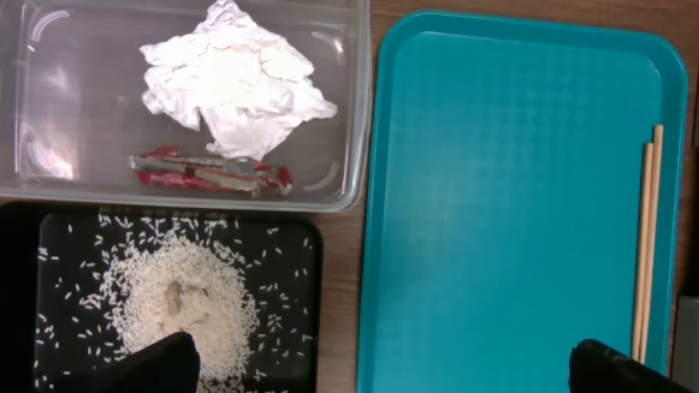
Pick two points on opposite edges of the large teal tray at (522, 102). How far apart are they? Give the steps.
Physical size ≈ 30.4 cm
Edges: (367, 219), (675, 242)
Size in pixels = √((675 - 367)² + (242 - 219)²) = 309 px
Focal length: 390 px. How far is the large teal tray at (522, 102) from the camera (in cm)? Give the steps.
Distance = focal length × physical size / size in pixels = 390 × 30.4 / 309 = 38.4 cm
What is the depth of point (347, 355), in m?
0.373
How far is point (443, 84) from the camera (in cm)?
37.6
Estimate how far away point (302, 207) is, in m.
0.288
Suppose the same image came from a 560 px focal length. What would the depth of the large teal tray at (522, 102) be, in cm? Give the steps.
Distance = focal length × physical size / size in pixels = 560 × 30.4 / 309 = 55.1 cm
